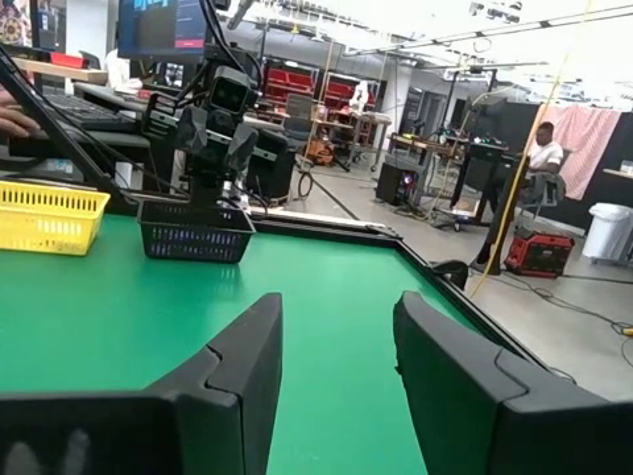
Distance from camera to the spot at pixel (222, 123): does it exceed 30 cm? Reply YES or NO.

YES

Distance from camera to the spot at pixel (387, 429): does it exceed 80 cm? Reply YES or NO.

NO

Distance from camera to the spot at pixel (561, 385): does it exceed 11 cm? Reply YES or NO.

NO

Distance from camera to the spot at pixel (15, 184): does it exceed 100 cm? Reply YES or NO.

NO

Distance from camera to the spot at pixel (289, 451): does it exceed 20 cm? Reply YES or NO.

YES

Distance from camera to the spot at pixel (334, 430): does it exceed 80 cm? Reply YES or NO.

NO

